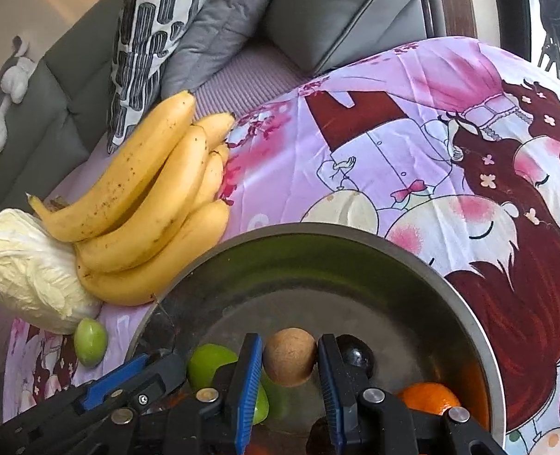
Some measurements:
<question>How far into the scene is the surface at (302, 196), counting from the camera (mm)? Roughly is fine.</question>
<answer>Relative to the camera, the surface at (302, 196) sits at a depth of 224 millimeters.</answer>
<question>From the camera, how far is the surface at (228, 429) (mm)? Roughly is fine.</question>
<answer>The surface at (228, 429) sits 62 millimeters from the camera.</answer>
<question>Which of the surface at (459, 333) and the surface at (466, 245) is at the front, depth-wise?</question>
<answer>Of the surface at (459, 333) and the surface at (466, 245), nearest the camera position is the surface at (459, 333).</answer>
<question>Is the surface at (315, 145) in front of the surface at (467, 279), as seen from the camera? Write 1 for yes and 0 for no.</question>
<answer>0</answer>
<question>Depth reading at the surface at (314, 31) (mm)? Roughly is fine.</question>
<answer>As far as I can tell, the surface at (314, 31) is 319 millimeters from the camera.</answer>
